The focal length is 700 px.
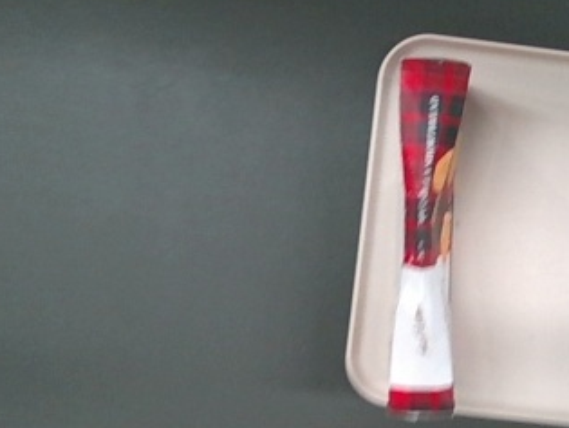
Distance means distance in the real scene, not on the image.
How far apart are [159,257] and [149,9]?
176 mm

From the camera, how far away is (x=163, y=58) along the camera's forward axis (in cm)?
52.0

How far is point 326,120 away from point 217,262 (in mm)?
130

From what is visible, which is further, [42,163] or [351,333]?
[42,163]

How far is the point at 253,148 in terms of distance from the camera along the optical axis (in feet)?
1.69

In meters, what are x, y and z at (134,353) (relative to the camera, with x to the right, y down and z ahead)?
(-0.109, 0.103, 0.533)

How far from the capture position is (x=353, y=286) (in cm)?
50.7

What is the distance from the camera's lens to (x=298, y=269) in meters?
0.51

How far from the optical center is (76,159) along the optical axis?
53.2cm

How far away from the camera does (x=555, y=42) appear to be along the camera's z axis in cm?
48.0

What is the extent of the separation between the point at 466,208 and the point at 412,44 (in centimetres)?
12.2

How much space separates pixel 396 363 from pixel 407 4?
253 mm

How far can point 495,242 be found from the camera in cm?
49.0

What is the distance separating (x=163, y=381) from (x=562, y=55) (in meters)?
0.37

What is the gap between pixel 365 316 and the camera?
50.5cm

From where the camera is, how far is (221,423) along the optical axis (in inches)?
20.70

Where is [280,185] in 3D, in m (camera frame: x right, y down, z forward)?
(-0.001, -0.020, 0.512)

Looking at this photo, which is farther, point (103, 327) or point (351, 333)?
point (103, 327)

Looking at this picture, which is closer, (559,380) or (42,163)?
(559,380)

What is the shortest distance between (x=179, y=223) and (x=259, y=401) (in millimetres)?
144

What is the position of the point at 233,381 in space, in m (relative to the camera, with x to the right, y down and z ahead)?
(-0.036, 0.125, 0.523)
